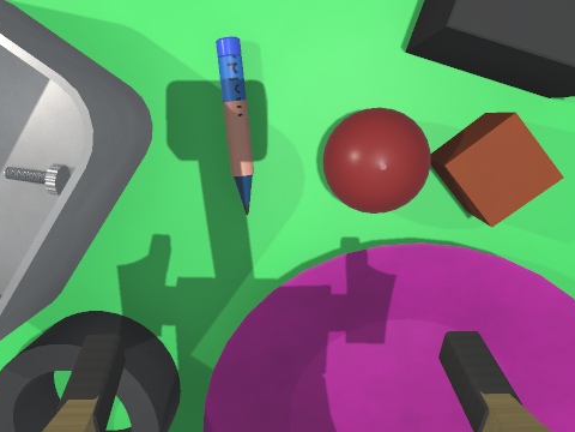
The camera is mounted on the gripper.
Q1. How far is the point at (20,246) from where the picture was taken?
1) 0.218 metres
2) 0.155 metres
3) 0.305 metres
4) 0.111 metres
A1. 3

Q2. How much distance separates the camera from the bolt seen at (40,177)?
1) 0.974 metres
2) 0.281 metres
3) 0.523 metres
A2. 2

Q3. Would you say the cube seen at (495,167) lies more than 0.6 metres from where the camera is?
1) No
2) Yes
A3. 1

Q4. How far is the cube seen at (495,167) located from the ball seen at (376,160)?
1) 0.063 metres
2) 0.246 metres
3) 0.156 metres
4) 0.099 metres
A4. 1

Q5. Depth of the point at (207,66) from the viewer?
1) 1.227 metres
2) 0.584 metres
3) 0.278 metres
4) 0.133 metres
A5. 3

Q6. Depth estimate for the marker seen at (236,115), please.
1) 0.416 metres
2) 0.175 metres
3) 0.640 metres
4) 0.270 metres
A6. 4

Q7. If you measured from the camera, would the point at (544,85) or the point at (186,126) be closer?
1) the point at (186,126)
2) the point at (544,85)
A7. 2

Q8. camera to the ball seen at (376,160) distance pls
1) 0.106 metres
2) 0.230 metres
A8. 2

